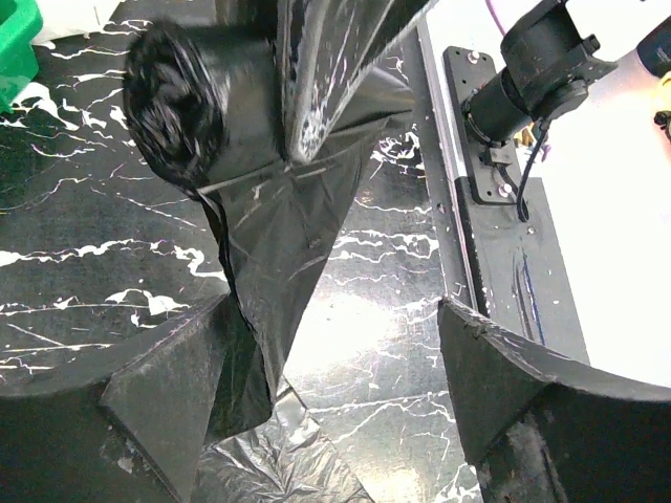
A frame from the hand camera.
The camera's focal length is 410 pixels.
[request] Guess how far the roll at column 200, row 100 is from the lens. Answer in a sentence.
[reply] Along the camera's viewing axis, the roll at column 200, row 100 is 7.6 cm out.
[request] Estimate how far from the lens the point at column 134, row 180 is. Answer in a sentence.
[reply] From where the picture was taken, the point at column 134, row 180 is about 32.0 cm away.
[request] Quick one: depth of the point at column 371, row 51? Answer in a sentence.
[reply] The point at column 371, row 51 has a depth from the camera of 10.9 cm.
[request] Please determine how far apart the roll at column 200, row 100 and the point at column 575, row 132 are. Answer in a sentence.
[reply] The roll at column 200, row 100 and the point at column 575, row 132 are 58.8 cm apart.
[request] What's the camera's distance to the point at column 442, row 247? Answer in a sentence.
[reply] The estimated depth of the point at column 442, row 247 from the camera is 42.8 cm.
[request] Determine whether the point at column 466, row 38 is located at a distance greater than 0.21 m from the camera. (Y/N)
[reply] Y
